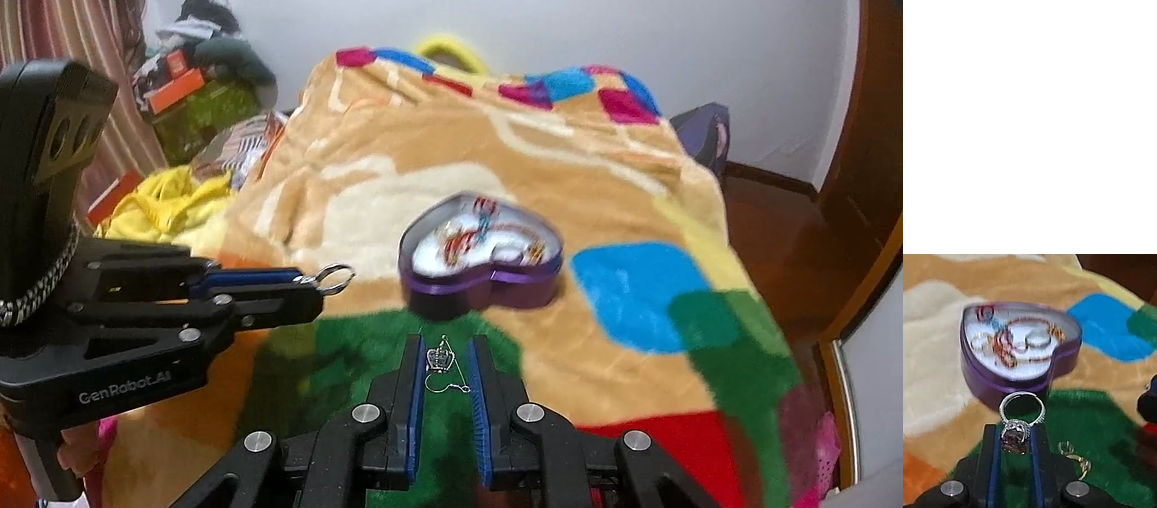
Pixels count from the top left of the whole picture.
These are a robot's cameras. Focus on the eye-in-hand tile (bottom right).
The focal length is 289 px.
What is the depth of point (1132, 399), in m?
0.216
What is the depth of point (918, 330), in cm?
25.6
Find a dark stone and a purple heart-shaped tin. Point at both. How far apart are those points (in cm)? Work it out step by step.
Dark stone: pixel (1015, 441), depth ≈ 11.8 cm
Purple heart-shaped tin: pixel (1021, 352), depth ≈ 22.5 cm
Offset across the image ≈ 4.1 cm
Depth offset = 22.5 - 11.8 = 10.7 cm
Total distance = √(offset across the image² + depth offset²) = √(4.1² + 10.7²) = 11.5 cm
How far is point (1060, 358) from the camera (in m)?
0.217
